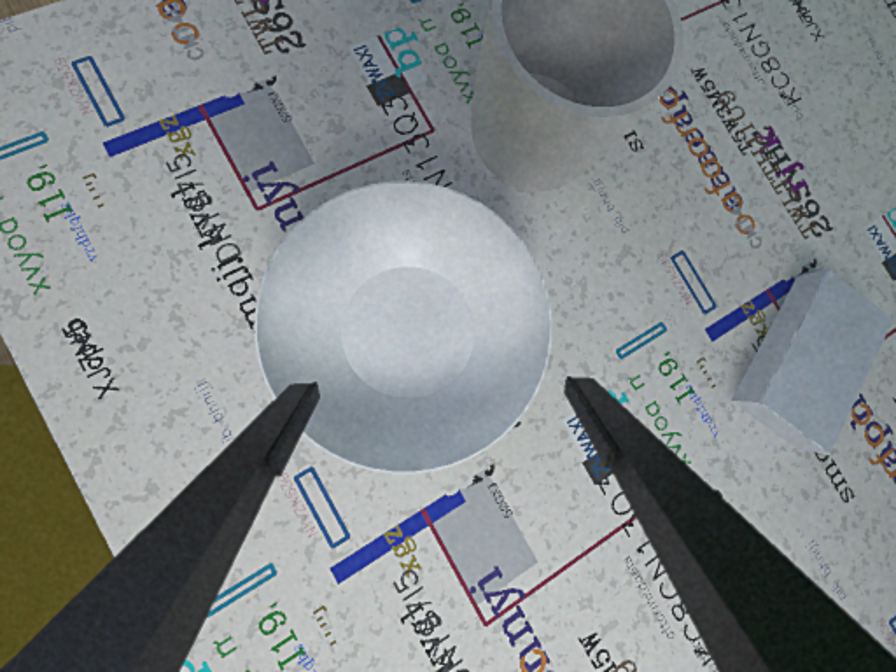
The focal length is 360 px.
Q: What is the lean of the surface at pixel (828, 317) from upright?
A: 90 deg
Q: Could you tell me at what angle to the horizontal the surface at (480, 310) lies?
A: 34 deg
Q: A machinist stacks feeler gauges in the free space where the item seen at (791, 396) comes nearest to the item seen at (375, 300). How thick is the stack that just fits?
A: 14cm
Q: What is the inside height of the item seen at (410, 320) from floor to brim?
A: 4cm
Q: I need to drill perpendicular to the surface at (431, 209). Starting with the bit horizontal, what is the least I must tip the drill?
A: 32 deg
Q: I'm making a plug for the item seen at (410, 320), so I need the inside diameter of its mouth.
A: 14cm
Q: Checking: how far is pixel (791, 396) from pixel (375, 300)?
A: 26cm
